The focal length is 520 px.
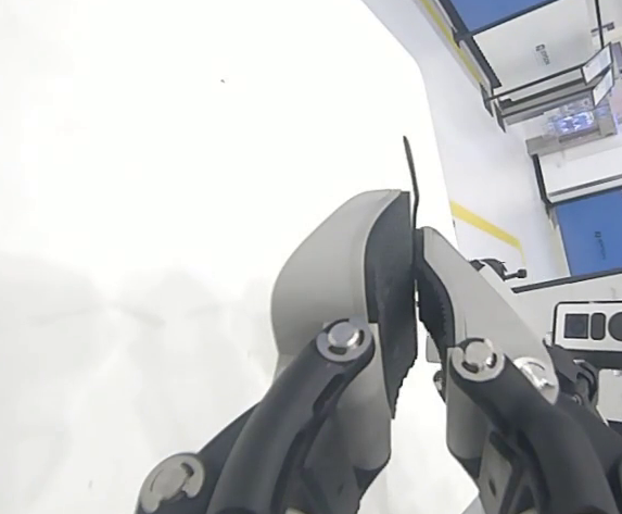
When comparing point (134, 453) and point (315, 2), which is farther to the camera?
point (315, 2)

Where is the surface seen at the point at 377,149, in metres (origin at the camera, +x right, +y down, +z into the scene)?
(0.074, -0.117, 0.522)

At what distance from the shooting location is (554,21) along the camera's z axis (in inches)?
121.14

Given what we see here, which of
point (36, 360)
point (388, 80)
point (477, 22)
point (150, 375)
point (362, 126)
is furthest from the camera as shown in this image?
point (477, 22)

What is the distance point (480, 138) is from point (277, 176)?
3.221 m

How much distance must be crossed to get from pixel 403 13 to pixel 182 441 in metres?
2.625

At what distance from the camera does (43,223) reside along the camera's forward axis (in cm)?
23.0

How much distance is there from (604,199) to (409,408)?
469.1cm

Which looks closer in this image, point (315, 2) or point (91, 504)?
point (91, 504)

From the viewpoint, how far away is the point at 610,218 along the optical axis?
13.754 ft

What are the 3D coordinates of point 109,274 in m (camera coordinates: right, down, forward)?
(-0.089, 0.007, 0.249)

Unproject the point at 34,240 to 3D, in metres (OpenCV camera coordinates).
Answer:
(-0.109, -0.008, 0.225)

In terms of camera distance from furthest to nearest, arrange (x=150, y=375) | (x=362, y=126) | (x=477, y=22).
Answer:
(x=477, y=22)
(x=362, y=126)
(x=150, y=375)

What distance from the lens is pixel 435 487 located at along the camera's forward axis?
1.511ft

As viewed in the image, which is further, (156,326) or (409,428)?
(409,428)

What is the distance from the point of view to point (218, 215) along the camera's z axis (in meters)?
0.312

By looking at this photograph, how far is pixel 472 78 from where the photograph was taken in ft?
11.291

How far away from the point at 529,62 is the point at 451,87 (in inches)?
46.22

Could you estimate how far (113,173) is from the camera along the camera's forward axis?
0.261 meters

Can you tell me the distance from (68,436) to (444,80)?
298.9cm

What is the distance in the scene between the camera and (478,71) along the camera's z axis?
3573 millimetres

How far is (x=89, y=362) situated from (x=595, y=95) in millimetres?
4365

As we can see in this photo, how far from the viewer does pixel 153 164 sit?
28.0 centimetres
